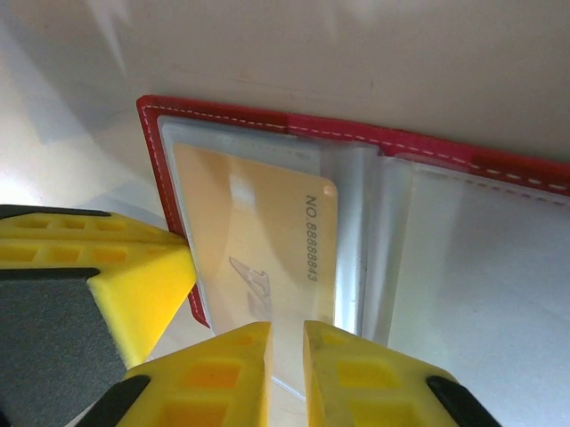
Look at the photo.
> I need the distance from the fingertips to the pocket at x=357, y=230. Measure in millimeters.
37
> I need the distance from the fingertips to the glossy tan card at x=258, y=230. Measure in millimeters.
30
